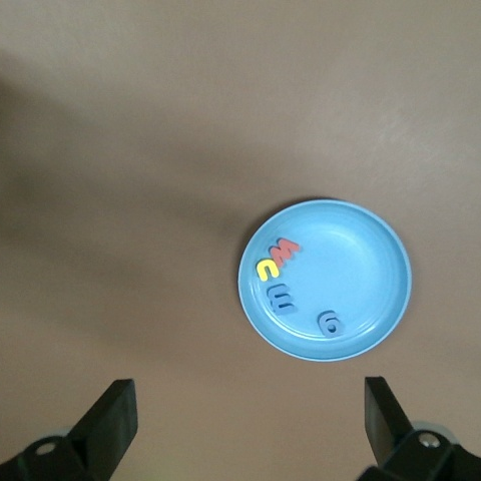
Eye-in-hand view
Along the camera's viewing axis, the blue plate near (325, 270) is 46.1 centimeters out.
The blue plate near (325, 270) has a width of 19.6 centimeters.
